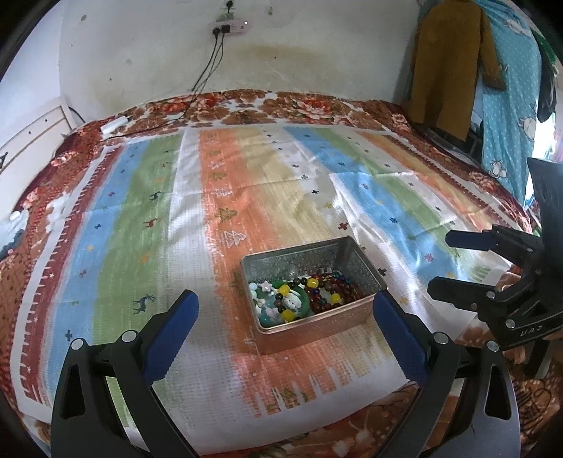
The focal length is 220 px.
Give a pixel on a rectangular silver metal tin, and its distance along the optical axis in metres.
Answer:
(313, 326), 0.188 metres

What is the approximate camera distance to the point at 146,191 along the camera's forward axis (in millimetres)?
397

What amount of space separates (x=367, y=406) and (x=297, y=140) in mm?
712

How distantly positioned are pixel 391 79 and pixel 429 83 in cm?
29.8

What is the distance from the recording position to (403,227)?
40.1 centimetres

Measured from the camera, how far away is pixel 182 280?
0.262 m

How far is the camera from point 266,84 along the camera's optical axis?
3.076 ft

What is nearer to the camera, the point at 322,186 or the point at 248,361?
the point at 248,361

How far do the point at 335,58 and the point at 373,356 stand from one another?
1327 millimetres

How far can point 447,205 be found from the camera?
0.501m

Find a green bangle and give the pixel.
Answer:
[305, 302]

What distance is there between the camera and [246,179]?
463mm

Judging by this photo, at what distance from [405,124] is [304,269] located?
46.93 inches

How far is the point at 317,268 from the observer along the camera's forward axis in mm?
283

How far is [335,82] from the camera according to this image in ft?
3.318

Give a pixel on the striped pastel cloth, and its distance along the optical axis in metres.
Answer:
(141, 218), 0.335 metres

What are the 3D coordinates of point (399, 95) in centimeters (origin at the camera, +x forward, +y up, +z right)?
(112.9, 95.8, 79.9)

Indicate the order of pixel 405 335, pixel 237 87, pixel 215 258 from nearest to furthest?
pixel 405 335 → pixel 215 258 → pixel 237 87

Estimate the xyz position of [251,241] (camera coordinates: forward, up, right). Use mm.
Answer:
(332, -13, -52)

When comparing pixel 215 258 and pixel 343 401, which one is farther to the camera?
pixel 215 258
